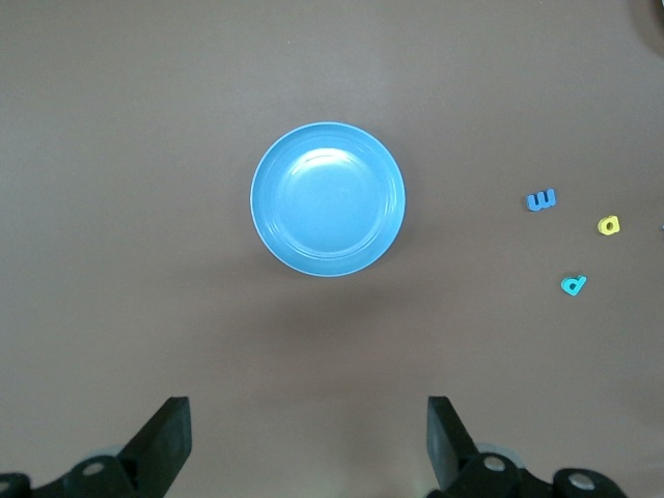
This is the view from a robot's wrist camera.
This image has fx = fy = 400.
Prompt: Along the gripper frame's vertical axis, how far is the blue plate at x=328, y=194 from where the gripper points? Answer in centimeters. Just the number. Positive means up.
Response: 10.7

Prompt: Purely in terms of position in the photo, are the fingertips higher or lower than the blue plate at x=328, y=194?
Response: lower

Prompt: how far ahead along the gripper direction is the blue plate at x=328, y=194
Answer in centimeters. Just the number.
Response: 37.8

